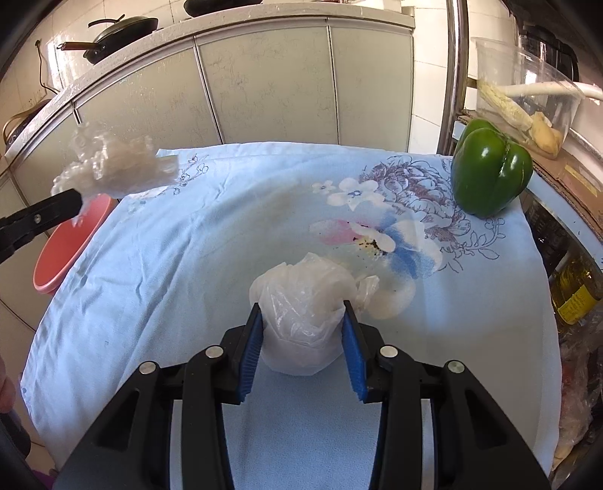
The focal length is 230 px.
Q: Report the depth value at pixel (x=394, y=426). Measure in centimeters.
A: around 4.3 cm
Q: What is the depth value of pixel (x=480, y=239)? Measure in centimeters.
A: around 15.9 cm
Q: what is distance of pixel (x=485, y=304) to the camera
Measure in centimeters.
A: around 12.2 cm
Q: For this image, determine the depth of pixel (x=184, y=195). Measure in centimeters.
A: around 24.6 cm
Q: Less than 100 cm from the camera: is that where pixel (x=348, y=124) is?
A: yes
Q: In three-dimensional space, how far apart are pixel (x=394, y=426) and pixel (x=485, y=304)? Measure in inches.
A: around 5.2 in
